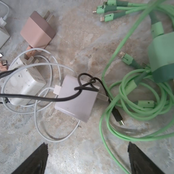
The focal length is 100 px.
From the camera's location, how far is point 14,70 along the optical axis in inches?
6.27

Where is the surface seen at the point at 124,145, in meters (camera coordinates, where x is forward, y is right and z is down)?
(0.139, 0.056, 0.081)

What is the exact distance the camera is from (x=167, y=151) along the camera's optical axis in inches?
4.97

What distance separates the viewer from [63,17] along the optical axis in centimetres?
19.0

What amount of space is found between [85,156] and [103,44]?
0.17m

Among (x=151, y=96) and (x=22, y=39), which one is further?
(x=22, y=39)

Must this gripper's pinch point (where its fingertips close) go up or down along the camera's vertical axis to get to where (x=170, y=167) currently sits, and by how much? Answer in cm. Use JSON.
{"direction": "down", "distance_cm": 4.3}

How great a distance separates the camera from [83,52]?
6.78 inches

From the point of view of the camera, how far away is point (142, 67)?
0.14 meters

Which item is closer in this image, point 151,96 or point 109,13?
point 151,96

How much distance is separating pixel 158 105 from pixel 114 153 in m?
0.09

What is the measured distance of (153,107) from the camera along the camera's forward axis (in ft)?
0.42

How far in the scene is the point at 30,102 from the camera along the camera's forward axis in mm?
186

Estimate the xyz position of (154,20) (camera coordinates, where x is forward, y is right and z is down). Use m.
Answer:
(0.122, 0.081, -0.074)

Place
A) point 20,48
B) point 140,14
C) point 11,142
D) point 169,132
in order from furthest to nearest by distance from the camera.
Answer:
point 20,48, point 11,142, point 140,14, point 169,132

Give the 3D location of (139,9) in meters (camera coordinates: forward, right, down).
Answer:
(0.154, 0.079, -0.109)

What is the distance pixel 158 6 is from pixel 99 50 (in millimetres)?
99

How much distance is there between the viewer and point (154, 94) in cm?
12.8

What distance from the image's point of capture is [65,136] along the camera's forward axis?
0.16m

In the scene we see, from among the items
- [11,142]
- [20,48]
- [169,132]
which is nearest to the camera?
[169,132]

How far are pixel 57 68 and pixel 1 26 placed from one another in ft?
0.48

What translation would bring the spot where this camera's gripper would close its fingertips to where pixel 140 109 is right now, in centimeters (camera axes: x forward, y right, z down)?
(2.7, 6.6, -3.0)

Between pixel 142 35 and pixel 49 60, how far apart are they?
0.16 m

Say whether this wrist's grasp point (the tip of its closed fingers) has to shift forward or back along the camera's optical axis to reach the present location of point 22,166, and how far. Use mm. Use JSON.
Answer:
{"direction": "back", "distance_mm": 26}

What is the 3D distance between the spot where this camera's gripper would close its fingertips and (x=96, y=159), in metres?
0.07

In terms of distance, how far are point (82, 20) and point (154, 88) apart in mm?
158
